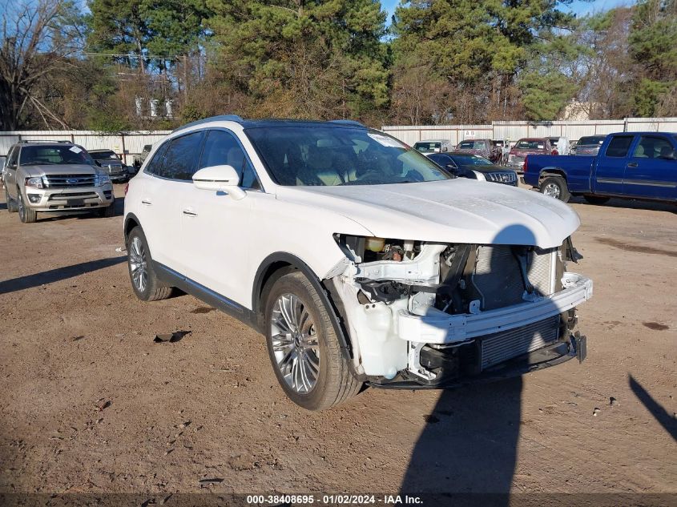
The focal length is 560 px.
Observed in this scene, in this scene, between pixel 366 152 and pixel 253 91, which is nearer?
pixel 366 152

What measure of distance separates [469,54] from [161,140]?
38004mm

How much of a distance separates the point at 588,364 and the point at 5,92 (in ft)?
146

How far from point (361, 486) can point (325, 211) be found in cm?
153

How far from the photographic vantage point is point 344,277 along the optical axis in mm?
3205

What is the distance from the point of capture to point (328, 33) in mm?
33250

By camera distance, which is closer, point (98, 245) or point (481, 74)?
point (98, 245)

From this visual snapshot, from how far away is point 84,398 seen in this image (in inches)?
155

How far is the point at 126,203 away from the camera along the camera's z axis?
20.6ft

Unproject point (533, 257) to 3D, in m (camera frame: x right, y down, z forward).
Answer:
(1.25, 0.03, 3.57)

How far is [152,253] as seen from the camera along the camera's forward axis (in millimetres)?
5602

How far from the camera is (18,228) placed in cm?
1192

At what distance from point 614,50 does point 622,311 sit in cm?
4653

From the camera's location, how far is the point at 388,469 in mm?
3051

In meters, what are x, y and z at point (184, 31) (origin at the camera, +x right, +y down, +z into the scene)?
(-12.62, -18.20, 45.91)

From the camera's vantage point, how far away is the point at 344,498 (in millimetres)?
2836

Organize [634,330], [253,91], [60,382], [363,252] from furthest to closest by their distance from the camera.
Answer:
[253,91], [634,330], [60,382], [363,252]

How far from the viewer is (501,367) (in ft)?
11.0

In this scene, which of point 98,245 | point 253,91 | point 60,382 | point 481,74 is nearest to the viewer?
point 60,382

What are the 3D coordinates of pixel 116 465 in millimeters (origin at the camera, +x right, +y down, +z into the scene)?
(-1233, 1179, 3109)

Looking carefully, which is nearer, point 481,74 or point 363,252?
point 363,252

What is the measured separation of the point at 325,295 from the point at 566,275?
1.77 m

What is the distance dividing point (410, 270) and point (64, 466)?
221cm
